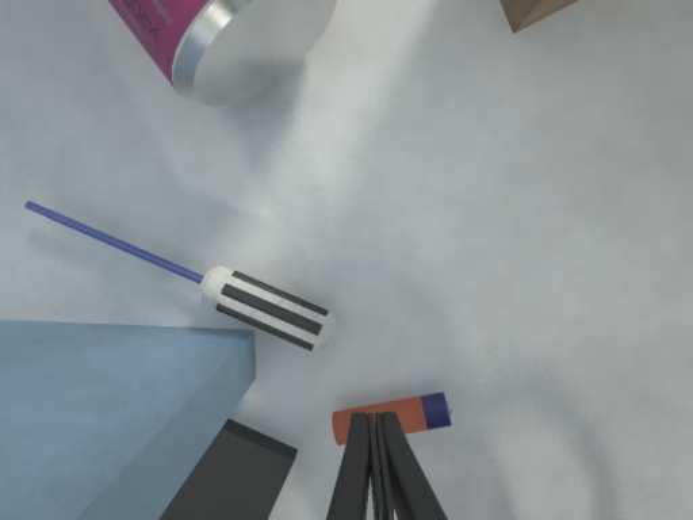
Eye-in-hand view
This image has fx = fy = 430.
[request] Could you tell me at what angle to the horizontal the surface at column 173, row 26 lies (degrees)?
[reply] 31°.
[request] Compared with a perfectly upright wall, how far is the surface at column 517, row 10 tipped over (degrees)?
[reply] 0°.
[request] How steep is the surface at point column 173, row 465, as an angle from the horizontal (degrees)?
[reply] 90°.
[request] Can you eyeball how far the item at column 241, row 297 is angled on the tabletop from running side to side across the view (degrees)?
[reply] 23°.
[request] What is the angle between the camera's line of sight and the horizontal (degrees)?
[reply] 80°.
